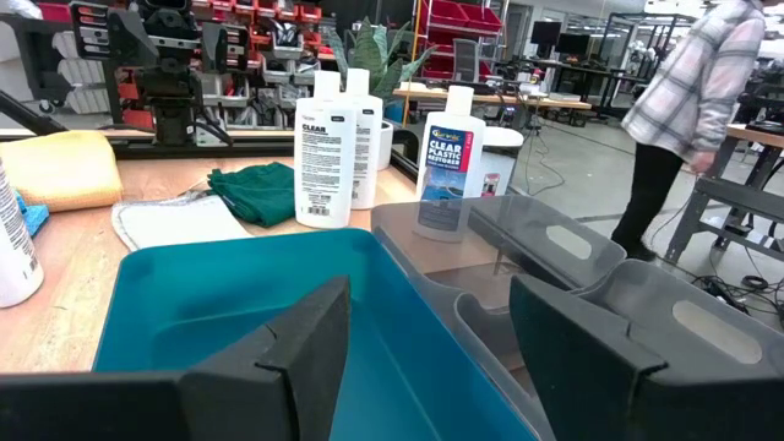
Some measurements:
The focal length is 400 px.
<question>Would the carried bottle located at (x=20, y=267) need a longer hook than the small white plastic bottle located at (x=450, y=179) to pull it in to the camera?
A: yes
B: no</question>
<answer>B</answer>
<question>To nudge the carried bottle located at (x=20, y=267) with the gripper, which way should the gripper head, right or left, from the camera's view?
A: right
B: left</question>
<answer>B</answer>
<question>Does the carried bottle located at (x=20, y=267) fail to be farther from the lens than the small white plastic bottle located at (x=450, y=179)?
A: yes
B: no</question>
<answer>A</answer>
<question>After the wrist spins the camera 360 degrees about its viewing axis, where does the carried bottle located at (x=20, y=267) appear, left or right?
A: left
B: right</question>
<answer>A</answer>
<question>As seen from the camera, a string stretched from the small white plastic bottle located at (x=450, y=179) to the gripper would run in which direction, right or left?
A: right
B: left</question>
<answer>B</answer>
